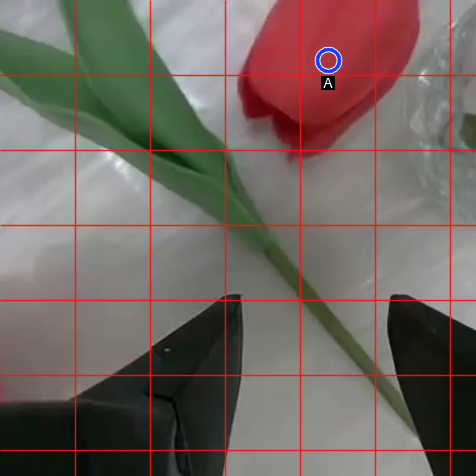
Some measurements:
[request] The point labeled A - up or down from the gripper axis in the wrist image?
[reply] Up
